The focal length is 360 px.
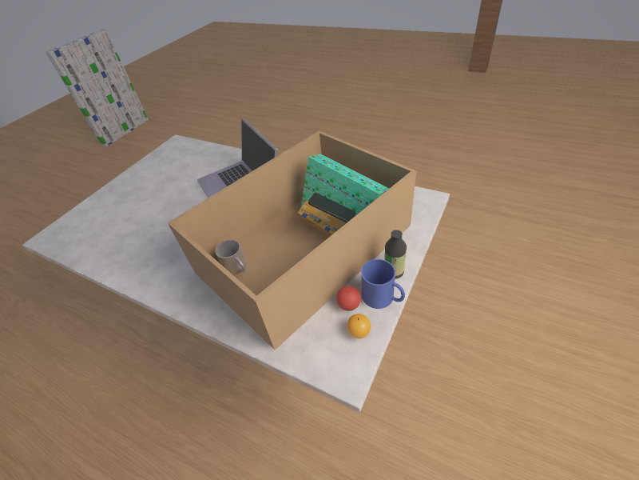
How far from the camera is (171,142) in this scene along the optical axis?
5.828 feet

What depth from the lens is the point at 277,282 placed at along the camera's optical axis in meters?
0.819

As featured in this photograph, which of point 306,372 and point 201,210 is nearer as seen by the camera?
point 306,372

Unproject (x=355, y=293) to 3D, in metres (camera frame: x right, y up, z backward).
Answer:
(0.095, -0.142, -0.972)

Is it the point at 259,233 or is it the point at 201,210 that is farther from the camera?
the point at 259,233

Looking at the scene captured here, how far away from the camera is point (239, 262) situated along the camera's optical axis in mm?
1078

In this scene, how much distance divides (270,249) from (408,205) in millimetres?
465

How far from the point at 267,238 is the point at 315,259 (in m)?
0.392

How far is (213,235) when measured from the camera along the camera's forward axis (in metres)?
1.131

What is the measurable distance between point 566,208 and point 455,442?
1.592m

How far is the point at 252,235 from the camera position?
125.0 cm

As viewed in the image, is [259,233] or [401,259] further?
[259,233]

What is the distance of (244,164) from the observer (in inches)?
60.92

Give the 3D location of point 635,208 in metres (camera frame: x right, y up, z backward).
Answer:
(1.866, 0.186, -2.142)

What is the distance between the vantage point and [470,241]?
209.4 cm

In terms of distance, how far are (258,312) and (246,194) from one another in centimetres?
45.6

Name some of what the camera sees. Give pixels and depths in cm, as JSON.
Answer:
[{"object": "phone", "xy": [331, 207], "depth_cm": 107.0}, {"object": "mug", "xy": [233, 261], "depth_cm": 109.5}, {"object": "bottle", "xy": [396, 252], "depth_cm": 98.4}]

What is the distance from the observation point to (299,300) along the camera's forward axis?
0.918 m
